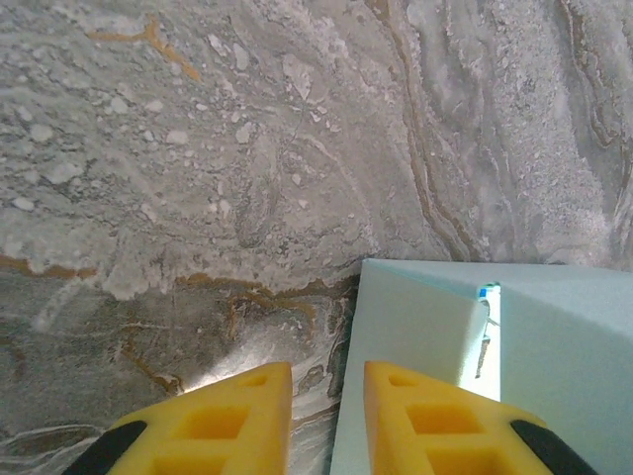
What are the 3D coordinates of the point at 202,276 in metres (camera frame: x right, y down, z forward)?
(-0.029, 0.009, 0.093)

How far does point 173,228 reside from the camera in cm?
8.8

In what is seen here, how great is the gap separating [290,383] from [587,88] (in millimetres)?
198

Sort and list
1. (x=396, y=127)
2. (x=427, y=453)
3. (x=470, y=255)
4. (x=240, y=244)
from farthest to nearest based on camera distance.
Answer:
(x=470, y=255) > (x=396, y=127) > (x=240, y=244) > (x=427, y=453)

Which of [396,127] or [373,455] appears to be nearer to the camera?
[373,455]

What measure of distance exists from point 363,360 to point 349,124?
0.07 meters

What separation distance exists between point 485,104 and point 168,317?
0.13m

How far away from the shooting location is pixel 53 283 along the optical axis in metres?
0.08

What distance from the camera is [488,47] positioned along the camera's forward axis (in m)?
0.14

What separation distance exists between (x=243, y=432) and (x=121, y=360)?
41mm

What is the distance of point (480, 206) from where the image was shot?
0.500ft

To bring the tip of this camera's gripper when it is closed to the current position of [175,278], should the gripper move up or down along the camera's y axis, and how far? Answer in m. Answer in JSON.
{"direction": "up", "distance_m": 0.026}

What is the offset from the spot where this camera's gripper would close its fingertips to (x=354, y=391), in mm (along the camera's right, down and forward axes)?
(9, 12, 25)

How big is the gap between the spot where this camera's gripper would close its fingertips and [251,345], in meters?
0.02

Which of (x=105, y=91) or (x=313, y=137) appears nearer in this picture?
(x=105, y=91)

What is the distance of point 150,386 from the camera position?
91 millimetres

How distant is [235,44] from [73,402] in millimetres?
86

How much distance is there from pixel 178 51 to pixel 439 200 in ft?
0.31

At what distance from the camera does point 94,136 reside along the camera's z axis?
0.08 metres

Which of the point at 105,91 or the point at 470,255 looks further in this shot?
the point at 470,255

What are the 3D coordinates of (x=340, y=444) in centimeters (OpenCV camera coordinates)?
(0.6, 6.6, 12.3)

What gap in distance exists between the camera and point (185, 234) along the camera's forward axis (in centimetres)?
8.9

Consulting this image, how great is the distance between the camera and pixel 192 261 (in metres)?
0.09

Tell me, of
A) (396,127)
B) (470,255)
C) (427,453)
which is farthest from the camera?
(470,255)

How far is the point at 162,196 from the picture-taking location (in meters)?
0.09

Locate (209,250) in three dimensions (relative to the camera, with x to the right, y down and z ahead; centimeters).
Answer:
(-2.7, 0.3, 9.3)

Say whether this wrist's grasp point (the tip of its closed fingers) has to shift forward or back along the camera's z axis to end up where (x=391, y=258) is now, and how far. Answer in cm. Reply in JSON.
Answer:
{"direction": "forward", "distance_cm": 3.6}
